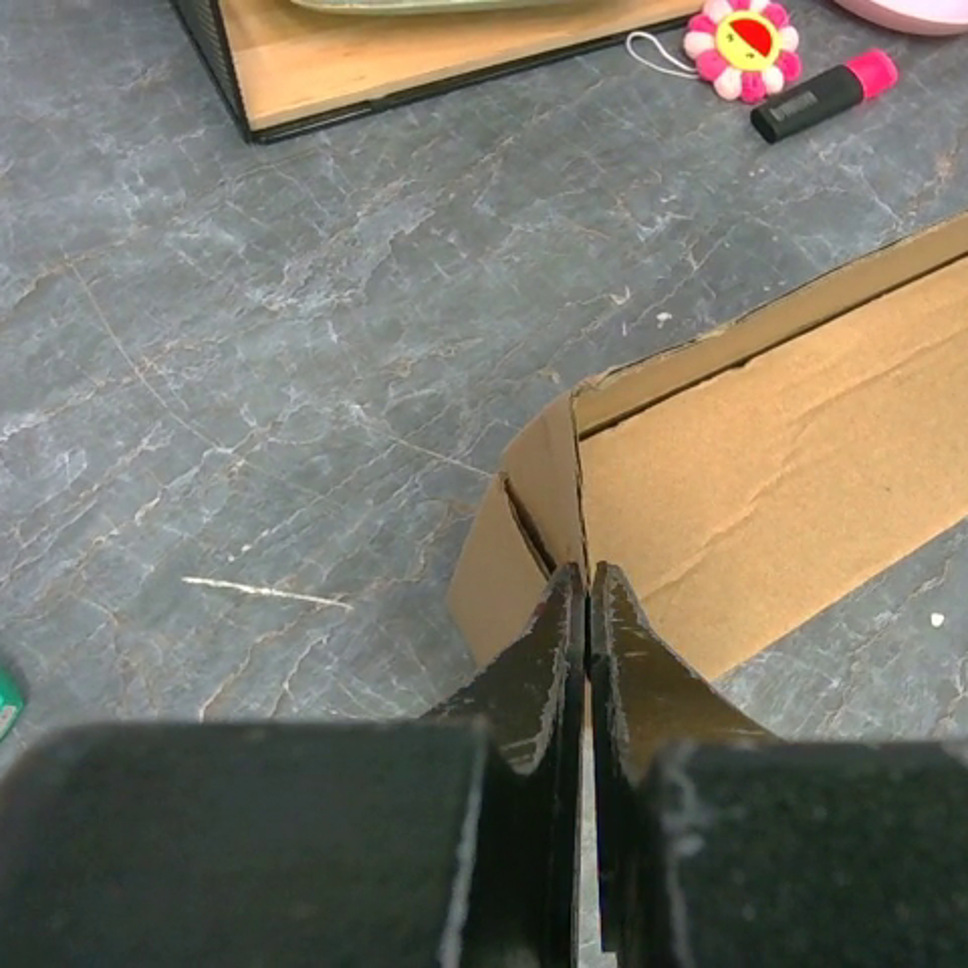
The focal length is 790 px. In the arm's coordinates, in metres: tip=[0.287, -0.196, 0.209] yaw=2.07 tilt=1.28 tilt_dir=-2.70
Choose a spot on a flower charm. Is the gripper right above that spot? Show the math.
Flower charm: pixel (743, 41)
Where the gripper would land: (505, 708)
Offset right in the image ~ 0.121 m
Offset up in the image ~ 0.381 m
Image right, in the arm's axes = (cos(yaw), sin(yaw)) = (cos(2.07), sin(2.07)) = (-0.479, 0.878)
Image up, in the arm's axes = (-sin(yaw), cos(yaw)) = (-0.878, -0.479)
Move = offset right * image right + offset up * image up = 0.121 * (-0.479, 0.878) + 0.381 * (-0.878, -0.479) = (-0.392, -0.076) m
Target = tip + move = (0.287, -0.196) + (-0.392, -0.076) = (-0.105, -0.272) m
Length of the move = sqrt((-0.392)**2 + (-0.076)**2) = 0.399 m
Lined up (within 0.02 m)? 0.399 >= 0.02, so no
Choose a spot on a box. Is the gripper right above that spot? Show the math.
Box: pixel (761, 464)
Where the gripper would land: (505, 708)
Offset right in the image ~ 0.047 m
Offset up in the image ~ 0.040 m
Image right, in the arm's axes = (cos(yaw), sin(yaw)) = (cos(2.07), sin(2.07)) = (-0.479, 0.878)
Image up, in the arm's axes = (-sin(yaw), cos(yaw)) = (-0.878, -0.479)
Move = offset right * image right + offset up * image up = 0.047 * (-0.479, 0.878) + 0.040 * (-0.878, -0.479) = (-0.058, 0.022) m
Target = tip + move = (0.287, -0.196) + (-0.058, 0.022) = (0.229, -0.174) m
Length of the move = sqrt((-0.058)**2 + 0.022**2) = 0.062 m
Lined up (within 0.02 m)? 0.062 >= 0.02, so no
